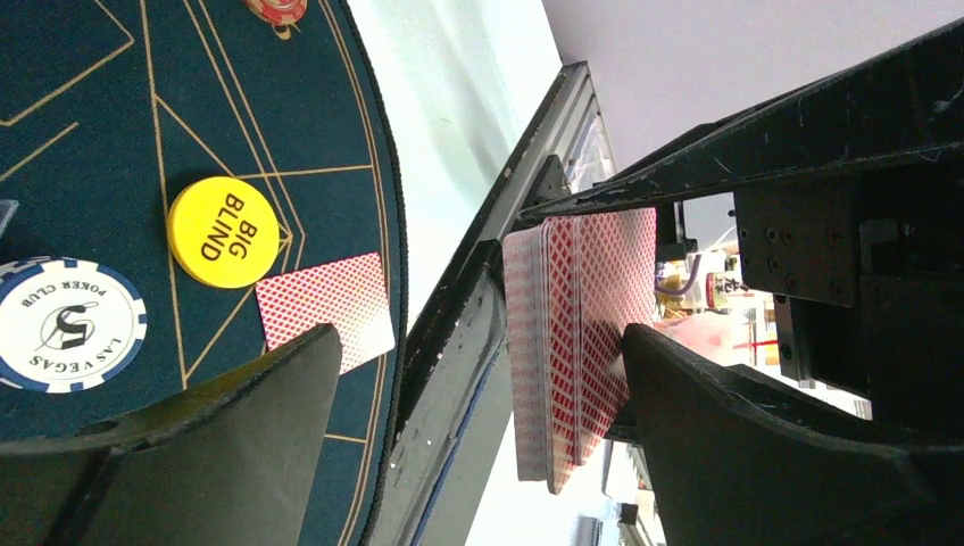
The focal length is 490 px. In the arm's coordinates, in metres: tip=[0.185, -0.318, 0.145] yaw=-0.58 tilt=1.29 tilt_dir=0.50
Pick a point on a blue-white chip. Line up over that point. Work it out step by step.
Blue-white chip: pixel (72, 304)
Going straight down, the gripper lands at: (477, 332)
Error right in the image ≈ -0.067 m
Error up in the image ≈ 0.009 m
Image right, in the arm's axes = (cos(yaw), sin(yaw)) = (cos(-0.58), sin(-0.58)) = (0.836, -0.548)
Image up, in the arm's axes = (-sin(yaw), cos(yaw)) = (0.548, 0.836)
Move = error right × image right + error up × image up = -0.067 × (0.836, -0.548) + 0.009 × (0.548, 0.836) = (-0.051, 0.044) m
Goal = tip + move = (0.185, -0.318) + (-0.051, 0.044) = (0.134, -0.274) m
Length of the move = √((-0.051)² + 0.044²) = 0.067 m
Lined up to begin with (within 0.02 m)? 0.067 ≥ 0.02, so no
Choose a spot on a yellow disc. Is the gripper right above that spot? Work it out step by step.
Yellow disc: pixel (222, 222)
Going straight down, the gripper lands at: (477, 332)
Error right in the image ≈ -0.008 m
Error up in the image ≈ 0.050 m
Image right, in the arm's axes = (cos(yaw), sin(yaw)) = (cos(-0.58), sin(-0.58)) = (0.836, -0.548)
Image up, in the arm's axes = (-sin(yaw), cos(yaw)) = (0.548, 0.836)
Move = error right × image right + error up × image up = -0.008 × (0.836, -0.548) + 0.050 × (0.548, 0.836) = (0.021, 0.046) m
Goal = tip + move = (0.185, -0.318) + (0.021, 0.046) = (0.206, -0.272) m
Length of the move = √(0.021² + 0.046²) = 0.051 m
Lined up (within 0.02 m)? 0.051 ≥ 0.02, so no
